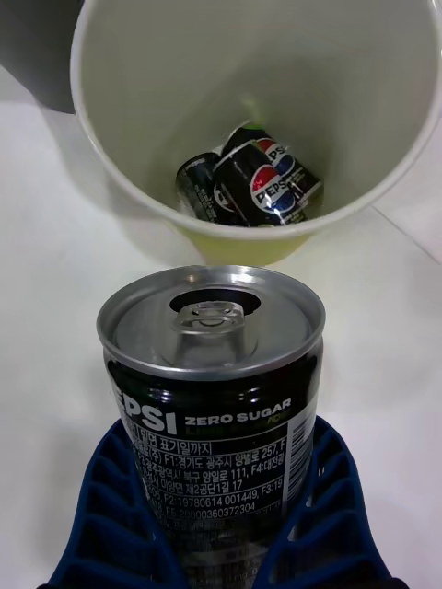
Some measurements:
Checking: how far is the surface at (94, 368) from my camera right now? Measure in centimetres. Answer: About 40.8 centimetres.
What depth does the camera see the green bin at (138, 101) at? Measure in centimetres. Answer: Depth: 29.1 centimetres.
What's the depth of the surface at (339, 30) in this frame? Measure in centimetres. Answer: Looks like 25.9 centimetres.
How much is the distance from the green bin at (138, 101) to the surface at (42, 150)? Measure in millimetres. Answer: ~219 millimetres
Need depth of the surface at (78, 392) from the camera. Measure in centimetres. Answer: It's 40.5 centimetres away.
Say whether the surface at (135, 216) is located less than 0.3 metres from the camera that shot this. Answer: no
